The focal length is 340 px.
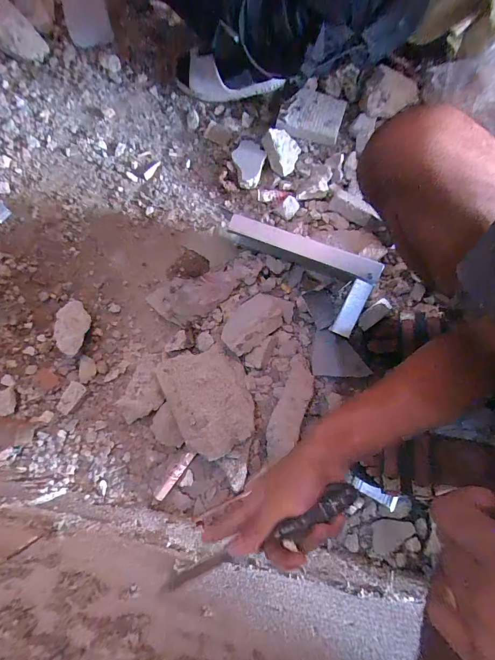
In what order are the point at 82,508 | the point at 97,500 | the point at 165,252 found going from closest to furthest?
1. the point at 82,508
2. the point at 97,500
3. the point at 165,252

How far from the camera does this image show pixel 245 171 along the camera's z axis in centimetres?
72.8

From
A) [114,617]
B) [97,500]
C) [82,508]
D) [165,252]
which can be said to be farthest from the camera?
[165,252]

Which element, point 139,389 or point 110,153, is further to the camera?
point 110,153

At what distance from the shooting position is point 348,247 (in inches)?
26.51

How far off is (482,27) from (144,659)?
3.425ft

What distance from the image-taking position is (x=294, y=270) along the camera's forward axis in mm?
678

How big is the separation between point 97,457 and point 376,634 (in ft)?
1.710

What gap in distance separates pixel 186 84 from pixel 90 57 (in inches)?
10.27

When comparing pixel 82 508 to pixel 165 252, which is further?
pixel 165 252

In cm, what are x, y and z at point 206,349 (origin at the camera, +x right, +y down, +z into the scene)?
(-8.0, 3.7, 65.8)

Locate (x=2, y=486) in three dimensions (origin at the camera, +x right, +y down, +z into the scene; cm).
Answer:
(-40.9, 26.1, 56.5)

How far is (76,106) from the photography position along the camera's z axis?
2.671ft

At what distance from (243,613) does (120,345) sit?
1.656ft

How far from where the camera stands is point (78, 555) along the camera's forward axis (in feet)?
1.364

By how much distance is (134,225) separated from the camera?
0.765 metres

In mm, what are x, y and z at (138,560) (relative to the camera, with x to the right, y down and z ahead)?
(-140, 295, 434)

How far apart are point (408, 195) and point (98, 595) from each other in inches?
21.76

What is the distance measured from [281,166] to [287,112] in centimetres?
11.1

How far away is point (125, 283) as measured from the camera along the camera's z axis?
2.412 feet

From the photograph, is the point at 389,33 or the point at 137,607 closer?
the point at 137,607

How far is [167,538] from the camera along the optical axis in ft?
1.660

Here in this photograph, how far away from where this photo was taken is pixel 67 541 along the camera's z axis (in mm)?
439
